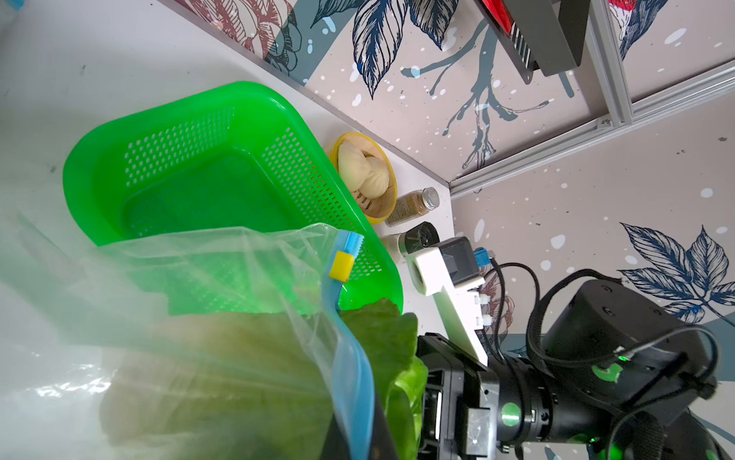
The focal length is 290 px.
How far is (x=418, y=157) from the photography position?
0.849 m

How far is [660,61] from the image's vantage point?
58.2 cm

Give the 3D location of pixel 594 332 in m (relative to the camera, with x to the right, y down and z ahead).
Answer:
(0.145, 0.062, 0.190)

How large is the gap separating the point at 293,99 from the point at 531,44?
0.380 metres

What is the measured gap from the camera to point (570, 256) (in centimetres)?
70.5

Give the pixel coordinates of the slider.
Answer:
(340, 265)

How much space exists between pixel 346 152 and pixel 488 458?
1.310 ft

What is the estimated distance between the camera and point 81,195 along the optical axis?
8.37 inches

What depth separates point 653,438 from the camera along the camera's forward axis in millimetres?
189

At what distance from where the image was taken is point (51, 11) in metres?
0.302

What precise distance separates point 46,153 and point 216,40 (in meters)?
0.283

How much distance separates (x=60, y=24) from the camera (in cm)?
30.5

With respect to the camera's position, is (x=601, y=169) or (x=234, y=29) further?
(x=601, y=169)

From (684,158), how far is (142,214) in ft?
3.091

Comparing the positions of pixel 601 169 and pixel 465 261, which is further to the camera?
pixel 601 169

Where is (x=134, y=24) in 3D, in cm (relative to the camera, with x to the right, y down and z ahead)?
(-30.3, -25.0, 36.1)

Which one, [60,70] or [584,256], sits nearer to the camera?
[60,70]

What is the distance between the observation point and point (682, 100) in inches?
24.11
